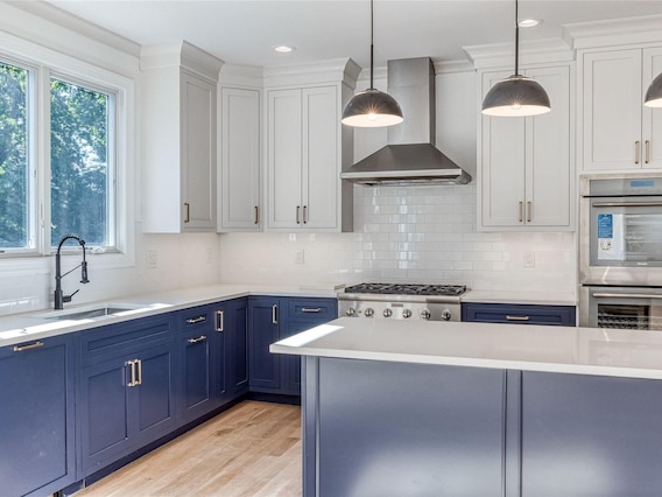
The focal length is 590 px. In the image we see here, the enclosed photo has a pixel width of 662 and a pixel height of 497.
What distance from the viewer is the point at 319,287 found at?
4853 mm

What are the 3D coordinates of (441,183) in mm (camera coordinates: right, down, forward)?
(848, -498, 4566)

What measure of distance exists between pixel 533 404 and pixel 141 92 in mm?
3427

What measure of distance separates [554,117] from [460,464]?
2752 mm

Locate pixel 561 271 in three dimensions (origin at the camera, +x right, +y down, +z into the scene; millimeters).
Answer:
(1717, 170, 4417)

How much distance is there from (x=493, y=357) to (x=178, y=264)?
3.17 m

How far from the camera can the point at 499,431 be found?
2.17 meters

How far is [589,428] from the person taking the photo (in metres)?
2.08

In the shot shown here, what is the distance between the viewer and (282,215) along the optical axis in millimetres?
4801

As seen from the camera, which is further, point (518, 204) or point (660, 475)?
point (518, 204)

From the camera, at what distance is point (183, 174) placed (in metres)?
4.26

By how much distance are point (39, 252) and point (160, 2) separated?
63.1 inches

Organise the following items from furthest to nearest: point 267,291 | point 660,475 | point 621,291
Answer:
point 267,291 → point 621,291 → point 660,475

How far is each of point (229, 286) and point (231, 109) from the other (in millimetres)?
1439

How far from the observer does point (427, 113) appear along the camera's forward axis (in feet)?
14.6

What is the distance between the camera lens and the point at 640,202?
368 cm

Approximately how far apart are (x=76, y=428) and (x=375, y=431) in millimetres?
1579

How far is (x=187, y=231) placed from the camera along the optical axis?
433 cm

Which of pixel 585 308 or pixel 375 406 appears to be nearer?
pixel 375 406

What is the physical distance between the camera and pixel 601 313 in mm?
3768

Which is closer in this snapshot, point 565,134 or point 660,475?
point 660,475

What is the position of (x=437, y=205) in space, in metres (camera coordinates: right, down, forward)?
(0.84, -0.34, 4.70)

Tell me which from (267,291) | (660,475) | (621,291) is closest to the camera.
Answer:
(660,475)
